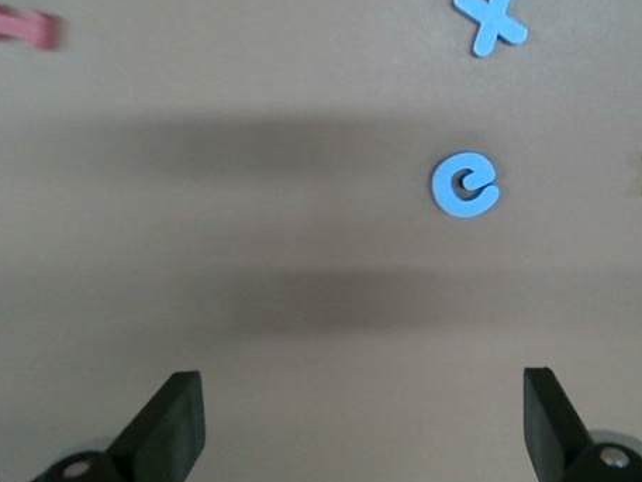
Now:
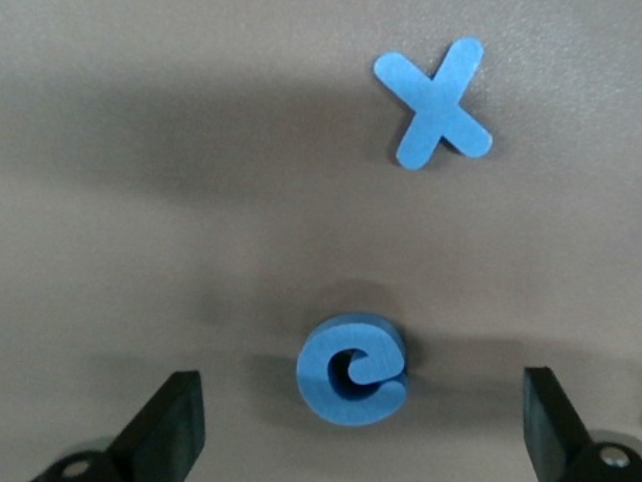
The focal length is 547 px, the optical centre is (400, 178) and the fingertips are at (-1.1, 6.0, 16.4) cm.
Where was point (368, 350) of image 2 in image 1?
[473, 168]
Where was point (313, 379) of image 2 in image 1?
[443, 190]
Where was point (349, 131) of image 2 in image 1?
[444, 41]
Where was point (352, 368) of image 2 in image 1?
[465, 180]
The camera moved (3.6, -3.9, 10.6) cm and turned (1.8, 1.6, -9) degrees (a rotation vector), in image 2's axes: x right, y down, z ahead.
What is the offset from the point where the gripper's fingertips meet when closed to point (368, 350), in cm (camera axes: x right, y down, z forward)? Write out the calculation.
Same point in image 1: (473, 168)
Lens distortion: small
With the camera's turn undone = (473, 168) rotated by (-1.8, -1.6, 9) degrees = (457, 195)
Disparity in y = 195 - 350 = -155 px
Pixels from centre = 195 - 178 = 17 px
Depth = (focal length × move down - pixels from centre × move ahead) / disparity = (547 × (-3.9) - 17 × 10.6) / (-155) = (-2133.3 - 180.2) / (-155) = -2313.5 / (-155) = 14.9 cm
Right of the camera = (x - centre x) × depth / focal length = (368 - 400) × 14.9 / 547 = -0.9 cm
Down from the camera = (y - centre y) × depth / focal length = (350 - 178) × 14.9 / 547 = 4.7 cm
From the fingertips = (right, down, depth) - fingertips = (-0.9, 4.7, 14.9) - (-1.1, 6.0, 16.4) = (0.2, -1.3, -1.5) cm
Between the fingers? maybe
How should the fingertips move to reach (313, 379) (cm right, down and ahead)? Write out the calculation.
Same point in image 1: (443, 190)
Lens distortion: small
With the camera's turn undone = (443, 190) rotated by (-1.8, -1.6, 9) degrees = (424, 212)
Disparity in y = 212 - 379 = -167 px
Pixels from centre = 212 - 178 = 34 px
Depth = (focal length × move down - pixels from centre × move ahead) / disparity = (547 × (-3.9) - 34 × 10.6) / (-167) = (-2133.3 - 360.4) / (-167) = -2493.7 / (-167) = 14.9 cm
Right of the camera = (x - centre x) × depth / focal length = (313 - 400) × 14.9 / 547 = -2.4 cm
Down from the camera = (y - centre y) × depth / focal length = (379 - 178) × 14.9 / 547 = 5.5 cm
From the fingertips = (right, down, depth) - fingertips = (-2.4, 5.5, 14.9) - (-1.1, 6.0, 16.4) = (-1.3, -0.5, -1.5) cm
Between the fingers? yes
